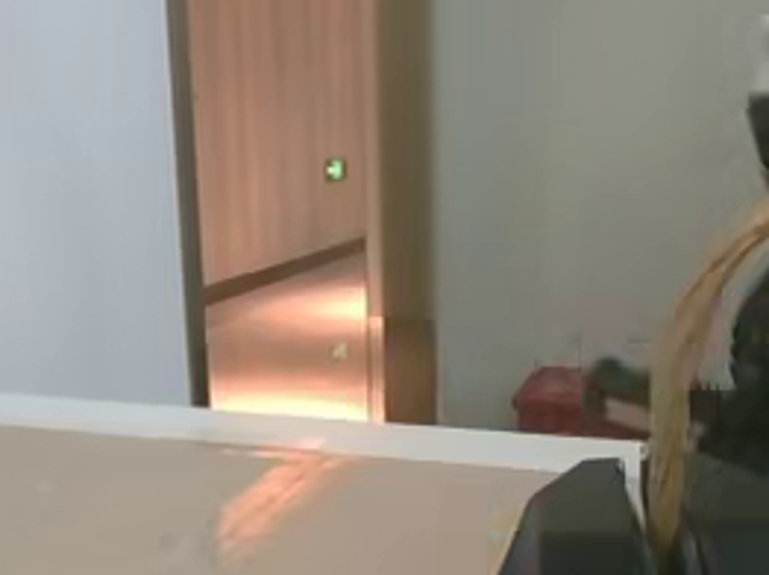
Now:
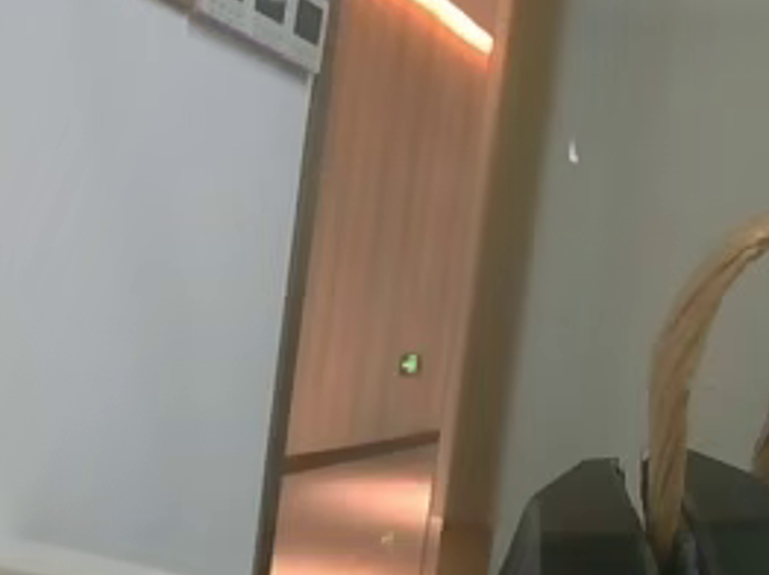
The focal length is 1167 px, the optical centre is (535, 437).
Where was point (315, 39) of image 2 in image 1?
out of view
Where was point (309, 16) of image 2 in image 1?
out of view
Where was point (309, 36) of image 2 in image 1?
out of view
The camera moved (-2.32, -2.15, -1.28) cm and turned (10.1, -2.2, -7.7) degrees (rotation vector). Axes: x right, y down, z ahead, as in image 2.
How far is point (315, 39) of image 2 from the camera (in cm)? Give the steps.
In image 1: out of view, so can't triangulate
Estimated depth ≈ 138.1 cm
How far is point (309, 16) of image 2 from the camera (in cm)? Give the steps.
In image 1: out of view, so can't triangulate
Estimated depth ≈ 135.5 cm
